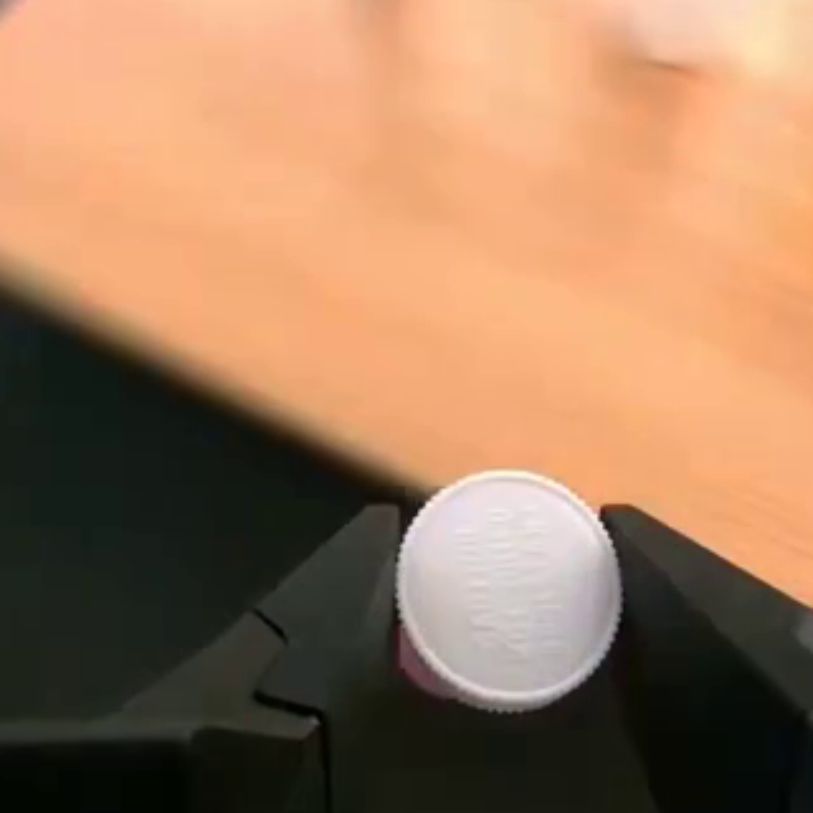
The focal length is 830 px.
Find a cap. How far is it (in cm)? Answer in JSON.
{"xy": [510, 571], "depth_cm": 9.4}
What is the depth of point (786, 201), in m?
0.205
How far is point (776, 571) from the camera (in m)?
0.172
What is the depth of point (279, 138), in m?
0.211
